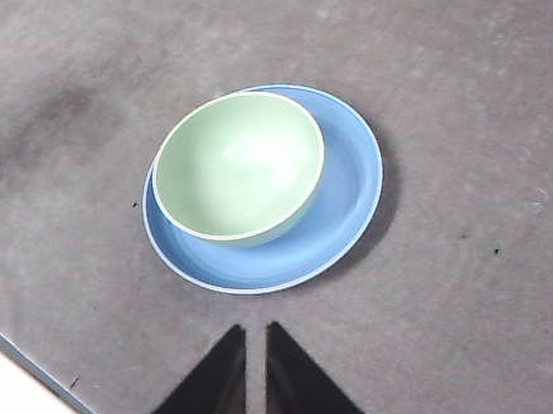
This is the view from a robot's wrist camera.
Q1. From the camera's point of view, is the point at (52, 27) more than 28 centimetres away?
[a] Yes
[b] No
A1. [a] Yes

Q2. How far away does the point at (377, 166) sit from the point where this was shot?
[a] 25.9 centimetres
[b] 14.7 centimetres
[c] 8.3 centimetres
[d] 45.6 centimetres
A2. [d] 45.6 centimetres

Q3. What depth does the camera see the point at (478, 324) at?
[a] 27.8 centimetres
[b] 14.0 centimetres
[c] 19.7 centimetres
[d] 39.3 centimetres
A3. [d] 39.3 centimetres

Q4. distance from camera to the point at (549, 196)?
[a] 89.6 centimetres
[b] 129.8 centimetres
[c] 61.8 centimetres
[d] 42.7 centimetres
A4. [d] 42.7 centimetres

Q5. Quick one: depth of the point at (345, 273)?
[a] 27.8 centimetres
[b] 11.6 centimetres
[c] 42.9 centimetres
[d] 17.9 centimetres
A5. [c] 42.9 centimetres

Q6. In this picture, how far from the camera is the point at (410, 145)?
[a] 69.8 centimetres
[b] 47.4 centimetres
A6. [b] 47.4 centimetres

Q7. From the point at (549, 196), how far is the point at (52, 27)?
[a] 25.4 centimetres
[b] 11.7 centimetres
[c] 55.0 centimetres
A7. [c] 55.0 centimetres

